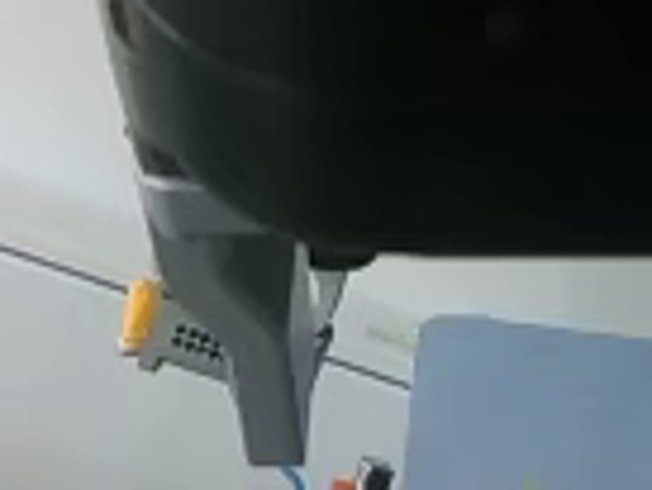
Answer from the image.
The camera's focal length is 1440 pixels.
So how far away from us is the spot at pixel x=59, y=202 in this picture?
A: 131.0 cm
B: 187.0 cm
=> A: 131.0 cm
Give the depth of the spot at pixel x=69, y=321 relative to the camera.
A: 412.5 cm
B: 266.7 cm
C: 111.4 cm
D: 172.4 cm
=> C: 111.4 cm
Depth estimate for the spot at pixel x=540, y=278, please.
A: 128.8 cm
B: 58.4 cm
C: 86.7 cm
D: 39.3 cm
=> A: 128.8 cm
